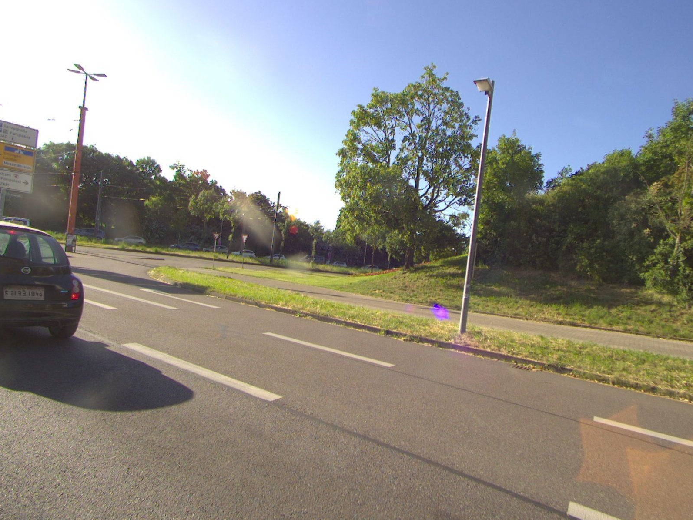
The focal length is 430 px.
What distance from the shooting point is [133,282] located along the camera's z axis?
632 inches

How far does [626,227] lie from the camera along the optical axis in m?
18.1

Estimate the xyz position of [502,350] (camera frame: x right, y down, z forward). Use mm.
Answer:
(3472, 1935, 9478)

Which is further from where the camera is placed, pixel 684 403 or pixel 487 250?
pixel 487 250

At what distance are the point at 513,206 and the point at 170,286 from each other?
16050 millimetres

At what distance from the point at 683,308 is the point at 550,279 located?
199 inches

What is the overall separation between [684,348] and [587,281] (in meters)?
7.21

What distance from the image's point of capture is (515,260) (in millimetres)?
21364

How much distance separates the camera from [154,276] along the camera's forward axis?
19.3 m

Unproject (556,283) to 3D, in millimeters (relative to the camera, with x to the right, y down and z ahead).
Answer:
(9276, 983, 18891)

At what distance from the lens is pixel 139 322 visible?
27.3ft

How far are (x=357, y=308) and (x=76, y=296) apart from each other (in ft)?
30.6

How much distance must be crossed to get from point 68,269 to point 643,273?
64.3 ft

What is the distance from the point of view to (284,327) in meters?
10.0

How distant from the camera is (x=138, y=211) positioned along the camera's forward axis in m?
68.8

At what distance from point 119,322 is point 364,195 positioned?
15.0 m

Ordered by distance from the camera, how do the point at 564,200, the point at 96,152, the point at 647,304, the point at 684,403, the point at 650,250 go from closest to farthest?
the point at 684,403, the point at 647,304, the point at 650,250, the point at 564,200, the point at 96,152

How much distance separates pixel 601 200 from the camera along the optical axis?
66.6 ft

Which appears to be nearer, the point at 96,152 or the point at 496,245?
the point at 496,245

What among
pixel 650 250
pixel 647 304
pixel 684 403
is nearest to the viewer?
pixel 684 403

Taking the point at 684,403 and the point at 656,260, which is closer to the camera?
the point at 684,403

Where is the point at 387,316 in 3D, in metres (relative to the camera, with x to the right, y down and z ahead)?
(1.22, 1.60, 12.64)

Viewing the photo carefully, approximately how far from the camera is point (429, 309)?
16.9m
